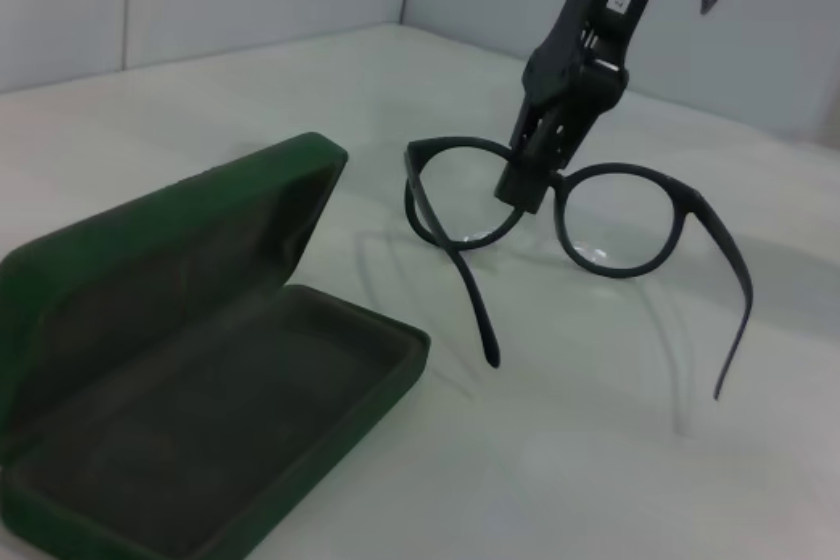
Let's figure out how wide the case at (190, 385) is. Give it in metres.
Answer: 0.099m
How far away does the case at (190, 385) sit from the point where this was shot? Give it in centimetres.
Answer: 31.8cm
